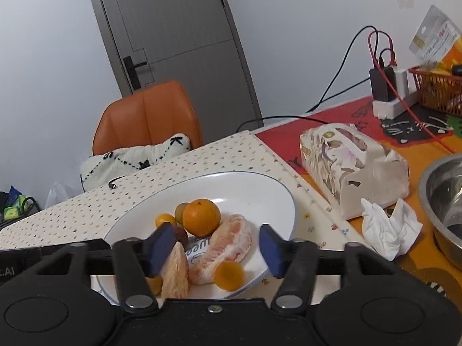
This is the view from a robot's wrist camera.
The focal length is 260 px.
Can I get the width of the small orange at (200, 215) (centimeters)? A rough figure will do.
4
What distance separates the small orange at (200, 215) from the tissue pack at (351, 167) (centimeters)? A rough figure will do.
15
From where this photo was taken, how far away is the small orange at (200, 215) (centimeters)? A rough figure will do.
26
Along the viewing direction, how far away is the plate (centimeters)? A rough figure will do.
27
